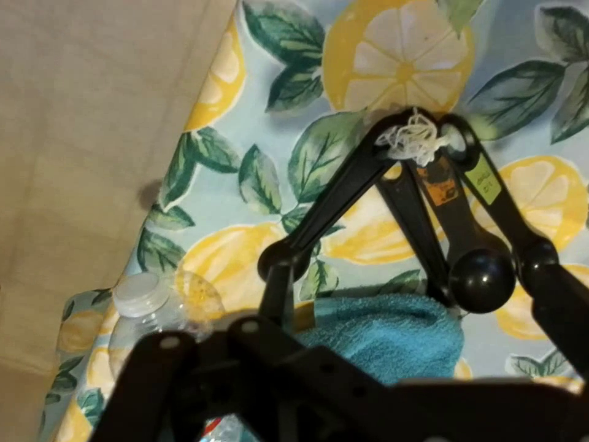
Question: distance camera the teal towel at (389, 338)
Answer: around 279 millimetres

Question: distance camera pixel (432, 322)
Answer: around 270 millimetres

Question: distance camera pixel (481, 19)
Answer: around 208 millimetres

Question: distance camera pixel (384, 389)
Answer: around 84 millimetres

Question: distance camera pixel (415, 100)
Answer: around 230 millimetres

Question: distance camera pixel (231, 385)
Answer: around 116 millimetres

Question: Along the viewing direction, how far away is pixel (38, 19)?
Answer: around 948 millimetres

